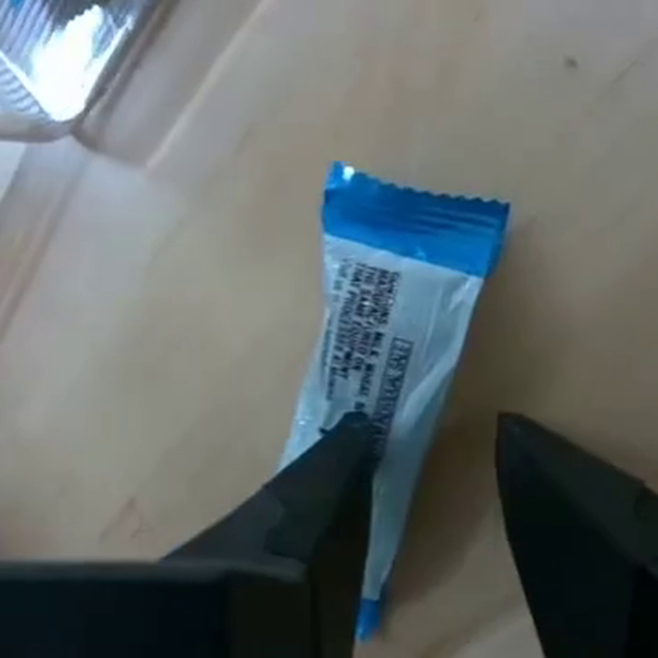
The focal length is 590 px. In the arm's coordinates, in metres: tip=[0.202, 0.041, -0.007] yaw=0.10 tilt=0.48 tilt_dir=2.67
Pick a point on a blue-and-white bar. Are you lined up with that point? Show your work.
Blue-and-white bar: at (395, 348)
Going straight down, the gripper lands at: (436, 437)
Gap right in the image ≈ -0.003 m
Gap up in the image ≈ 0.018 m
Image right, in the arm's axes = (cos(yaw), sin(yaw)) = (cos(0.10), sin(0.10)) = (0.995, 0.100)
Image up, in the arm's axes = (-sin(yaw), cos(yaw)) = (-0.100, 0.995)
Move = gap right × image right + gap up × image up = -0.003 × (0.995, 0.100) + 0.018 × (-0.100, 0.995) = (-0.005, 0.018) m
New position = tip + move = (0.202, 0.041) + (-0.005, 0.018) = (0.197, 0.059) m
Distance to move = √((-0.005)² + 0.018²) = 0.019 m
Lined up (within 0.02 m)? 0.019 < 0.02, so yes
